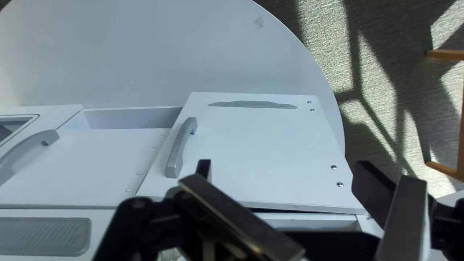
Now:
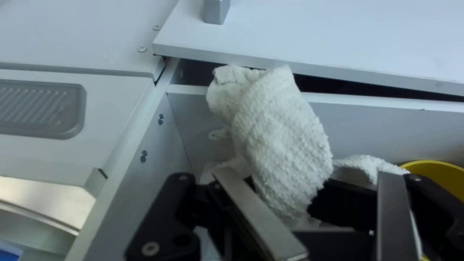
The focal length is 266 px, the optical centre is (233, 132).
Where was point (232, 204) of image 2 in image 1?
on the gripper
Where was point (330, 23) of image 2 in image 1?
[241, 168]
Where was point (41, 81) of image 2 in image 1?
[62, 216]
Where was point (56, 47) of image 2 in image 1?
[72, 191]
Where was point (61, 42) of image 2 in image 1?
[75, 187]
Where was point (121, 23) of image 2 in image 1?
[116, 170]
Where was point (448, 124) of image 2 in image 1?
[310, 228]
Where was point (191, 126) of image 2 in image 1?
hidden
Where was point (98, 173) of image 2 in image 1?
out of view
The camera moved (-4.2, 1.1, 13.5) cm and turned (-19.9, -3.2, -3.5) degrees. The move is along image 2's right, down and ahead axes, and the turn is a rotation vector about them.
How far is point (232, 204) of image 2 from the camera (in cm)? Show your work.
Match in image 1: it moves with the camera, so can't triangulate
Depth by eye ≈ 10.5 cm
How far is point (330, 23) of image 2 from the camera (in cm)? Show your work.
Match in image 1: (241, 168)
Lens distortion: small
Corrected for the turn = (241, 168) rotated by (19.9, 3.2, 3.5) degrees = (257, 75)
Disparity in x = 257 − 330 = -73 px
Pixels from centre = 257 − 233 = 24 px
Depth = (focal length × move right − pixels from centre × move ahead) / disparity = (266 × (-4.2) − 24 × 13.5) / (-73) = (-1117.2 − 324) / (-73) = -1441.2 / (-73) = 19.7 cm
